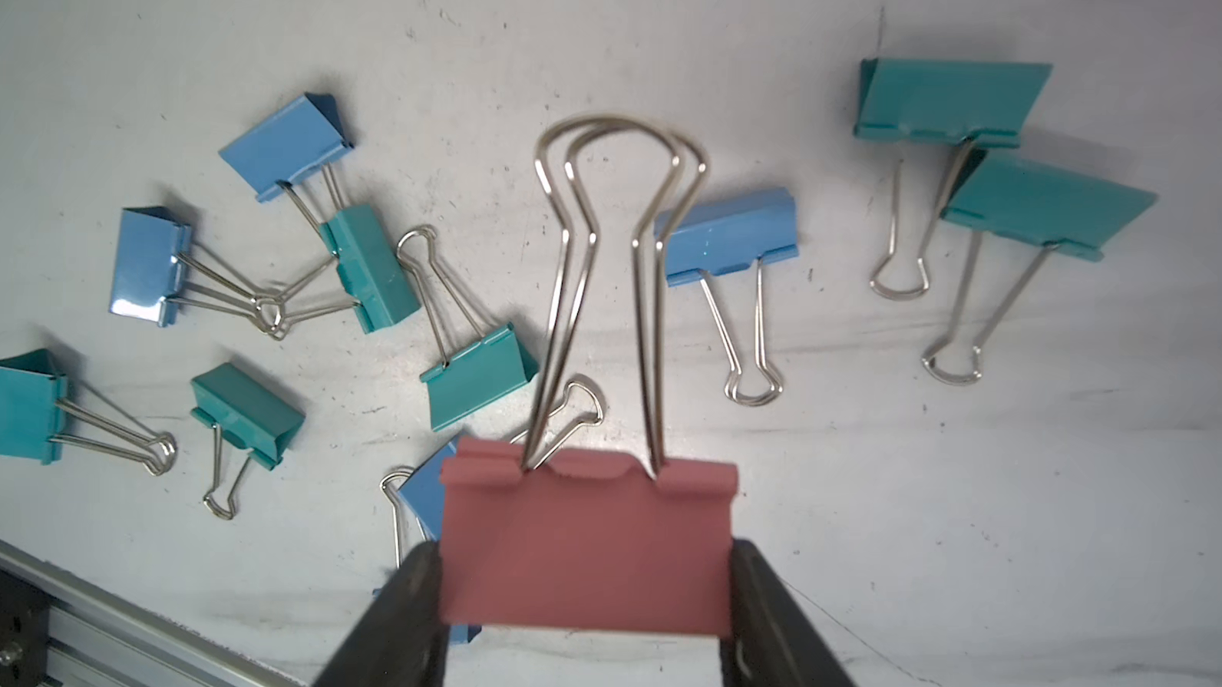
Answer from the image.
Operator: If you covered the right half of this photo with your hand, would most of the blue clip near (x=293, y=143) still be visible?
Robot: Yes
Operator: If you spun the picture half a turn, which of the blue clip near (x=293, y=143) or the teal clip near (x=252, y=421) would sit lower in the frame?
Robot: The blue clip
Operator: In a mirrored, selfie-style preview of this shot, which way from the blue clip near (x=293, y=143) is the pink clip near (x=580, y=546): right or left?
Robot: Left
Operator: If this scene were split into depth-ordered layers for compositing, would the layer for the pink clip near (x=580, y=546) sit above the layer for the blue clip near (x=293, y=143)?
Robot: Yes
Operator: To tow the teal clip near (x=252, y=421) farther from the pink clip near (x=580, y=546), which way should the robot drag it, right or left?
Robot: Left
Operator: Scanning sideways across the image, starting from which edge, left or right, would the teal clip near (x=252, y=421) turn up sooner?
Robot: Left
